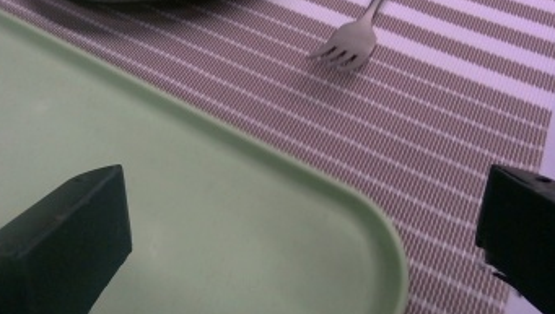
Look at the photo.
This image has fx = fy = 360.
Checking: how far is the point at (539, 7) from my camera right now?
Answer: 19.9 cm
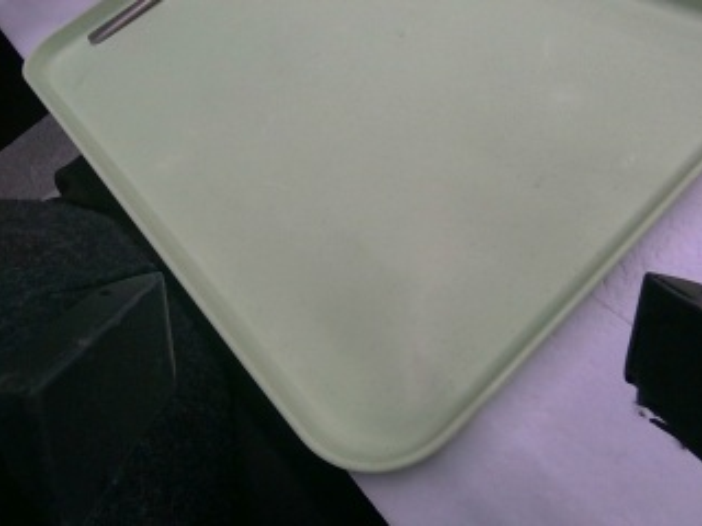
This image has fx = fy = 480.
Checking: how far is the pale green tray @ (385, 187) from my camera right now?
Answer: 21.9 cm
